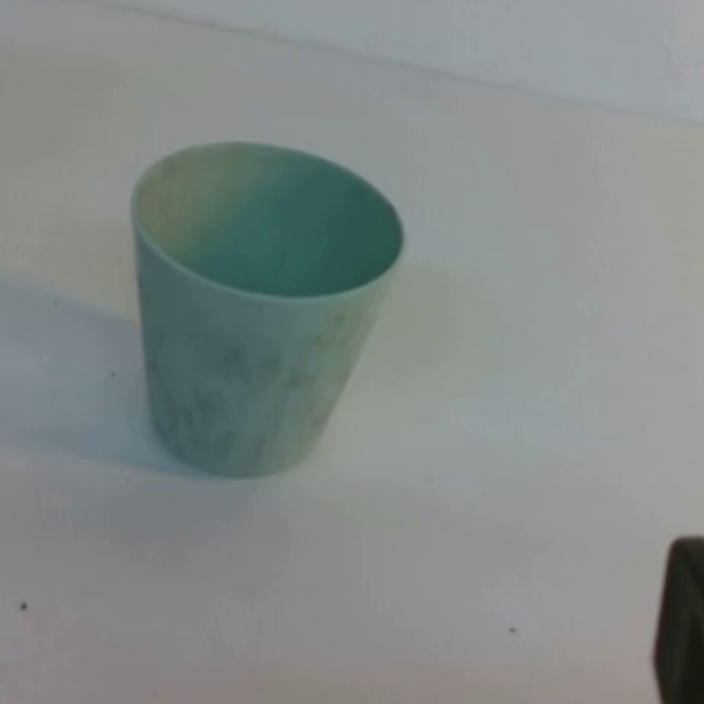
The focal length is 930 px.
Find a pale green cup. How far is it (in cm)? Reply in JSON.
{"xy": [260, 306], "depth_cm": 24.0}
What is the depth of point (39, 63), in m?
0.494
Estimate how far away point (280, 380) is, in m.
0.268
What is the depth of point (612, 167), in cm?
53.6
